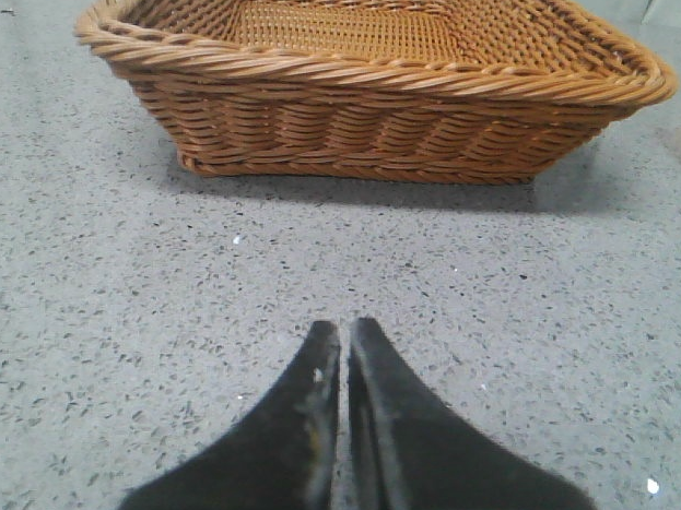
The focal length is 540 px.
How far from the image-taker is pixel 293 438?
6.7 cm

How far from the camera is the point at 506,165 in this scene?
0.817ft

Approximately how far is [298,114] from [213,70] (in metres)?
0.040

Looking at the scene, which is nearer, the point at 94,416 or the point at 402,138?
the point at 94,416

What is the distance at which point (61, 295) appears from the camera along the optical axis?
7.22 inches

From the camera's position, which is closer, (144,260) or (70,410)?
(70,410)

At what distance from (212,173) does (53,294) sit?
89mm

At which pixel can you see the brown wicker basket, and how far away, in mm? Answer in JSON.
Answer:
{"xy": [365, 121], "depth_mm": 221}

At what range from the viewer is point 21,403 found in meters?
0.151

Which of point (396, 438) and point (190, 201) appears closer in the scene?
point (396, 438)

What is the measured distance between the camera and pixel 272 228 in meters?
0.224

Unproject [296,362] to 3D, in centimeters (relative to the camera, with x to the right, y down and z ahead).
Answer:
(-0.7, 1.8, 9.1)

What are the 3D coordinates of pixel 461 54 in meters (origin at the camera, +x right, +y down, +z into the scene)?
(0.089, -0.148, 0.392)

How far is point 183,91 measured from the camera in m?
0.202

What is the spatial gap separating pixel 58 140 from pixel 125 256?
0.339 feet

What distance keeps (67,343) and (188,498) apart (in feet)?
0.445

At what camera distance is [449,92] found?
19.6 cm

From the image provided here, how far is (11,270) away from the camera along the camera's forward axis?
19.1 cm
